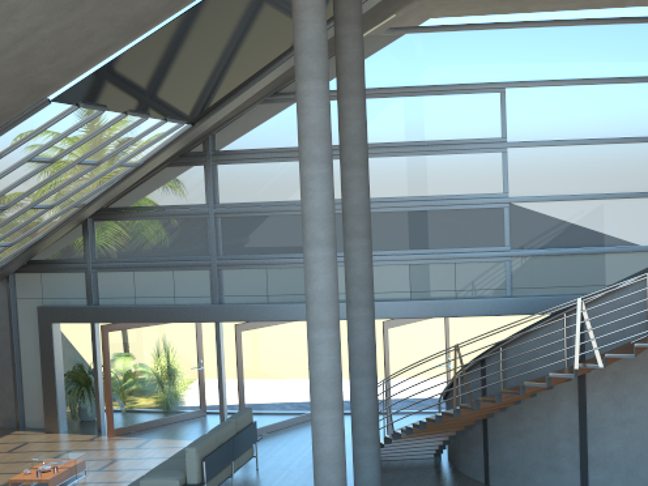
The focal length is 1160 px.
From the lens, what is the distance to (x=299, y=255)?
19557 millimetres

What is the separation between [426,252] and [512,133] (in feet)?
7.87

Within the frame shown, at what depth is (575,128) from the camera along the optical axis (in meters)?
18.7

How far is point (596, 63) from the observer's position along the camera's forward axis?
18656 mm

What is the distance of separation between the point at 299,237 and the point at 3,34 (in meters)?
9.01

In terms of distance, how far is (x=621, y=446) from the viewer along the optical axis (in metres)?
13.9

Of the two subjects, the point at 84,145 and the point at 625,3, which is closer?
the point at 84,145

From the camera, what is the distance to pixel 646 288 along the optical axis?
1240 cm

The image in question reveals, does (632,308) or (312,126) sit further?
(632,308)

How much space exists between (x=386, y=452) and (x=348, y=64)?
5.62 meters

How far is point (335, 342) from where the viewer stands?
42.8 ft

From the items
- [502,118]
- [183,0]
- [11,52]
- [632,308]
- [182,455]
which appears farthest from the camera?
[502,118]

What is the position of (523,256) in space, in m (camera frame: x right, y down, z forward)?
(3.27, 0.22, 18.87)

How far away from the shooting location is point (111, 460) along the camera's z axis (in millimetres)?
18495

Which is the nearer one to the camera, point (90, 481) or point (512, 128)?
point (90, 481)

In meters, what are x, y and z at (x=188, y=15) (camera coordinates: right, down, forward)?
(-1.50, -2.55, 13.28)

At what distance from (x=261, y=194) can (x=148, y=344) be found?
11.9ft

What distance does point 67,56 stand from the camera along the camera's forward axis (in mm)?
12604

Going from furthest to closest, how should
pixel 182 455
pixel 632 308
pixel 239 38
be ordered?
pixel 182 455, pixel 239 38, pixel 632 308

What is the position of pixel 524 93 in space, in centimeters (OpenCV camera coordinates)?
(326, -243, 1875)

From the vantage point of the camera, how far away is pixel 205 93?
17.0 m

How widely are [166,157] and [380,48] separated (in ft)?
12.9

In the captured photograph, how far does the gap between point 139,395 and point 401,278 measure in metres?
5.28
